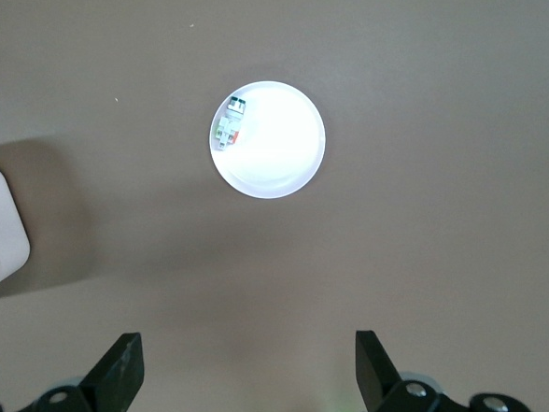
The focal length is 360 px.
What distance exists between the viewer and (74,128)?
586 mm

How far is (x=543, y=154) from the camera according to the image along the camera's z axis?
1.962 feet

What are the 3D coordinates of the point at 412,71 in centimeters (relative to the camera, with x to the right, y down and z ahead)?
(21.8, -21.3, 56.9)

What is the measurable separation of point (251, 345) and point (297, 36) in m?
0.54

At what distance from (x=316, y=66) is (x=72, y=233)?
0.50 metres

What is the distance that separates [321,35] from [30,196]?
551 millimetres

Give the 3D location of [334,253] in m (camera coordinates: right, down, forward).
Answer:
(0.105, 0.083, 0.633)

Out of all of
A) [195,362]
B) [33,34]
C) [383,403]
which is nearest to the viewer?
[383,403]

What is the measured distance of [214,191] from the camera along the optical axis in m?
0.61

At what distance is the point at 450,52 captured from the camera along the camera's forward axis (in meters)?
0.56

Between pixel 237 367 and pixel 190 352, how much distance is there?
94 millimetres

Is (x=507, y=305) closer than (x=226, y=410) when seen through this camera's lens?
Yes

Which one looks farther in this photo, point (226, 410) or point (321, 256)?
point (226, 410)

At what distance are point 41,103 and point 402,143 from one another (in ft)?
1.94

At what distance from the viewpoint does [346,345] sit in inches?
26.44

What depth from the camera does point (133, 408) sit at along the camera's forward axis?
699mm

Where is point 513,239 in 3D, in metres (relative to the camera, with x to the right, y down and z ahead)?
(0.420, 0.059, 0.629)

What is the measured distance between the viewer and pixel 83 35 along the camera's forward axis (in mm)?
556

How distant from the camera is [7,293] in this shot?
64.7 cm

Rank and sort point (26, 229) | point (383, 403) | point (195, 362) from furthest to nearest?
point (195, 362) > point (26, 229) > point (383, 403)

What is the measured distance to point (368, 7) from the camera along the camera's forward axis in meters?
0.55

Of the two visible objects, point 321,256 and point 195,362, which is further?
point 195,362

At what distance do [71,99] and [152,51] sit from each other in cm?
15.4
